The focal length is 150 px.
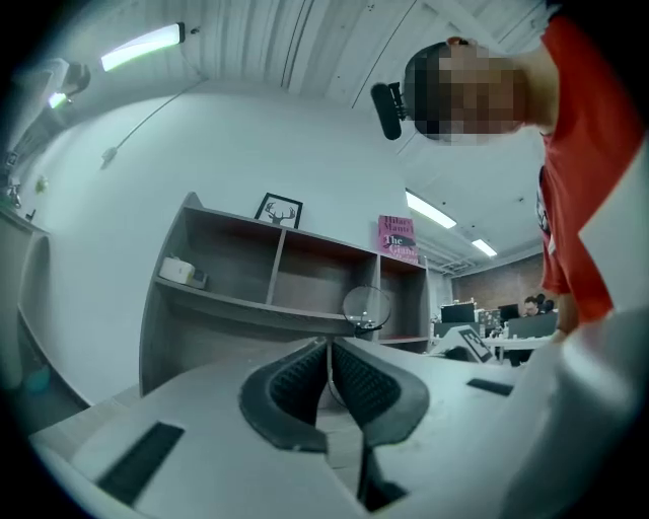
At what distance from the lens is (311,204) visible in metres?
0.622

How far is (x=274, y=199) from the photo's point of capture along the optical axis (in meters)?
0.556

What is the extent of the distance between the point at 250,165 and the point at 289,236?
1.479 ft

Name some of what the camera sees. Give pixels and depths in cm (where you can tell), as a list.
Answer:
- pink book [395, 236]: 62.7 cm
- white box [177, 271]
- lens [365, 305]

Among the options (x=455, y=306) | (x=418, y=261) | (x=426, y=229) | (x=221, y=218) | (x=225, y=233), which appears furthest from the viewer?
(x=426, y=229)

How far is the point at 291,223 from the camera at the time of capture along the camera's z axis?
1.707 feet

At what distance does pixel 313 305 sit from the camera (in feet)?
1.643

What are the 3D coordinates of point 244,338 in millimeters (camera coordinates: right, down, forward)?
(-246, 236, 402)

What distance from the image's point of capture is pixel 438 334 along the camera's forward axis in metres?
1.860

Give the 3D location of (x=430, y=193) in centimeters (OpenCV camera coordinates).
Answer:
(152.1, -98.2, 186.7)

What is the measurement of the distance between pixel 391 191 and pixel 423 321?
750 mm

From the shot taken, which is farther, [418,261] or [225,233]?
[418,261]

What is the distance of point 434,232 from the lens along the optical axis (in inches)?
102.39

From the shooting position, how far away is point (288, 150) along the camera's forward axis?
684 millimetres

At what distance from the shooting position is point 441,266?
339.2 cm

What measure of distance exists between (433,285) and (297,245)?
4.080 meters

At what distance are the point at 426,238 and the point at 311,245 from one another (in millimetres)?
3206

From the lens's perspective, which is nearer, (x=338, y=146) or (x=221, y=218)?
(x=221, y=218)
